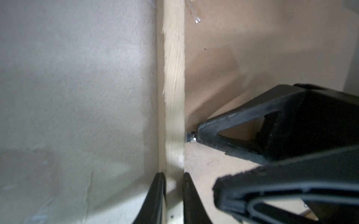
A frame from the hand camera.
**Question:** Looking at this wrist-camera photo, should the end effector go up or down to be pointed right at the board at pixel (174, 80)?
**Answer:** up

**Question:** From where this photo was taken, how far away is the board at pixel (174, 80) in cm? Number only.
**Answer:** 7.8

